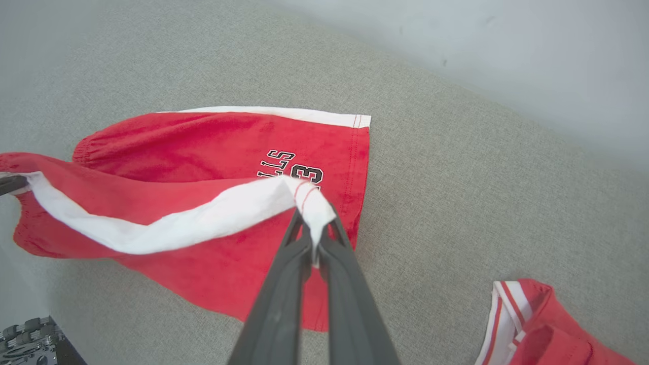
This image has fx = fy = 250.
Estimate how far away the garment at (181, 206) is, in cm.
24.5
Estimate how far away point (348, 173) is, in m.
0.24
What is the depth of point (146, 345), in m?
0.22
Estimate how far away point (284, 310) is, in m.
0.06
